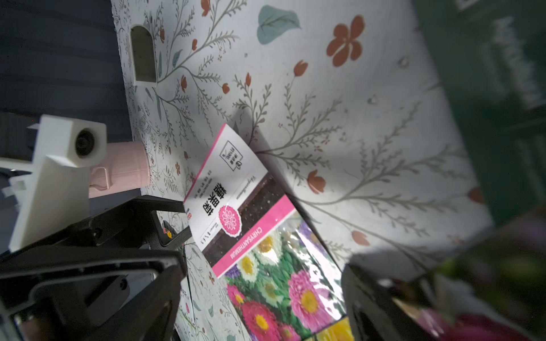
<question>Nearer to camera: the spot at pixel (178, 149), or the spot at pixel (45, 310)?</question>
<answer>The spot at pixel (45, 310)</answer>
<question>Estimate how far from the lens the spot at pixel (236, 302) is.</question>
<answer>17.6 centimeters</answer>
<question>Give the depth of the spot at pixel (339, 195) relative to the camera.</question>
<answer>9.2 centimeters</answer>
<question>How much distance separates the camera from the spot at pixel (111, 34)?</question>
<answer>41.9 centimeters</answer>
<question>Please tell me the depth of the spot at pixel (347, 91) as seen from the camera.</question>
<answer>8.2 centimeters</answer>
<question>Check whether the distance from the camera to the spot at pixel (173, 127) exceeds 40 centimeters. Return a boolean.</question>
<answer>False</answer>
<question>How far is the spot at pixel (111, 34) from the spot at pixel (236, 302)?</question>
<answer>55.2 centimeters</answer>
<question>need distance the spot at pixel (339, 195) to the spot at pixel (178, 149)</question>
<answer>20.7 centimeters</answer>
